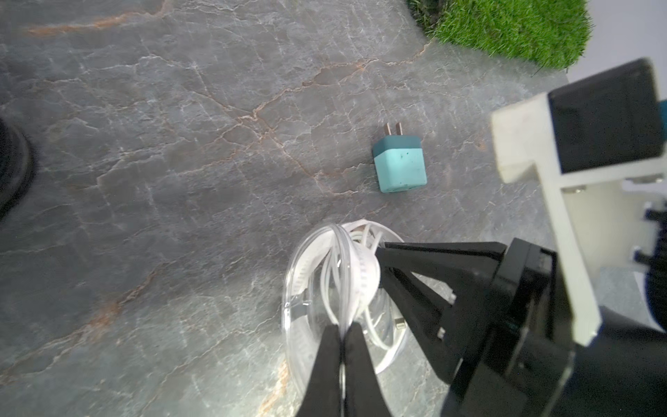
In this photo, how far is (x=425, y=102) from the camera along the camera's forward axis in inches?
10.67

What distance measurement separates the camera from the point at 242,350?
15.9 centimetres

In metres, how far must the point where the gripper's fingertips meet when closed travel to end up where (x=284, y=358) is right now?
0.10

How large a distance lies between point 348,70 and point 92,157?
21.2 centimetres

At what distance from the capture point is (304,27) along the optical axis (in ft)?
0.73

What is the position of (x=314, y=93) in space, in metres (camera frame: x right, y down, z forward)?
(-0.020, -0.097, 0.215)

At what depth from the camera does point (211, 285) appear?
0.16 metres

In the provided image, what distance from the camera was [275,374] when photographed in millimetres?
164

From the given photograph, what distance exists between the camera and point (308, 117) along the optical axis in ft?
0.68

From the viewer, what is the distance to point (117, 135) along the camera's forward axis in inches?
5.97

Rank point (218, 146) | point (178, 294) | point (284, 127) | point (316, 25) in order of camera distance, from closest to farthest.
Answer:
point (178, 294) → point (218, 146) → point (284, 127) → point (316, 25)

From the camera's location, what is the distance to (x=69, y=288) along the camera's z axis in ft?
0.43

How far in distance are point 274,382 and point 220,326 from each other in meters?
0.05

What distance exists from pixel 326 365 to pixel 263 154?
0.508ft

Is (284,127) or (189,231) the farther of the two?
(284,127)

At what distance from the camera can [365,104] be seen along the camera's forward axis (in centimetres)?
23.6

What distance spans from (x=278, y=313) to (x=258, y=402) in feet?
0.17

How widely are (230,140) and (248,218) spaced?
0.187ft

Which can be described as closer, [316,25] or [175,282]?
[175,282]

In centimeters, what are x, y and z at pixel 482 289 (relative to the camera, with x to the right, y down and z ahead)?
(6.1, 3.3, 9.8)

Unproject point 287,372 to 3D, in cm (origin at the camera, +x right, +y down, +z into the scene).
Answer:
(-3.5, 11.1, 16.7)

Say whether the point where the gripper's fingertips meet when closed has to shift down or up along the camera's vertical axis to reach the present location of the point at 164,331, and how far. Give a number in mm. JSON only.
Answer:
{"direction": "down", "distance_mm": 22}

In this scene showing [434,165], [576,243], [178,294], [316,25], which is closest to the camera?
[576,243]

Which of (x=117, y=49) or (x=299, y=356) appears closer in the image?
(x=299, y=356)

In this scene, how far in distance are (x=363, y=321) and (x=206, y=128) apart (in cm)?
16.4

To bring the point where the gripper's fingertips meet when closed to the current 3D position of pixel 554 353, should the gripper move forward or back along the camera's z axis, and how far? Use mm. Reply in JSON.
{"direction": "back", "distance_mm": 20}

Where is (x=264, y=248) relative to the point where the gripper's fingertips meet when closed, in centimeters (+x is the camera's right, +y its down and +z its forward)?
(-5.4, -2.1, 8.0)
